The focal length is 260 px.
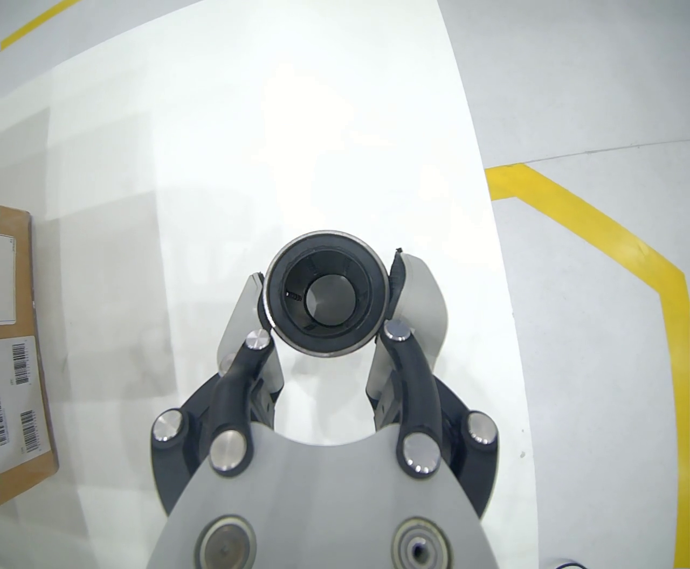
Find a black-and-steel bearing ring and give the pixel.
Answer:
(327, 295)

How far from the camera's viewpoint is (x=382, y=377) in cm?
8.8

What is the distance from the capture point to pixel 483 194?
164mm

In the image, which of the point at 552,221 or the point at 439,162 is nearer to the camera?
the point at 439,162

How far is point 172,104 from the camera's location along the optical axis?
0.197m

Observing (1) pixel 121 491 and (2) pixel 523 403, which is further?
(1) pixel 121 491

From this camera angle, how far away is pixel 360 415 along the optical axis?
6.64 inches

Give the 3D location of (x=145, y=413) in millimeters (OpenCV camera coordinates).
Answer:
(-146, 106, 188)

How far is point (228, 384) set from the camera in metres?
0.076

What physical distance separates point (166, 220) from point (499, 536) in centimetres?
32.4

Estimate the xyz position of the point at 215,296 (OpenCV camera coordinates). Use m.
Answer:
(-0.088, 0.015, 0.186)

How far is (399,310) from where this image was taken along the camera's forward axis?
0.090m

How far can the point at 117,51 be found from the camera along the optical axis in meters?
0.208

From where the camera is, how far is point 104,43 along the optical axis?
21.1 centimetres

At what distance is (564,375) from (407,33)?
3.010 feet

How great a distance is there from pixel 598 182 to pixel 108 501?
1.228m

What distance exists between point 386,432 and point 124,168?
0.863 feet

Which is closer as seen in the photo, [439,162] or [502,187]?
[439,162]
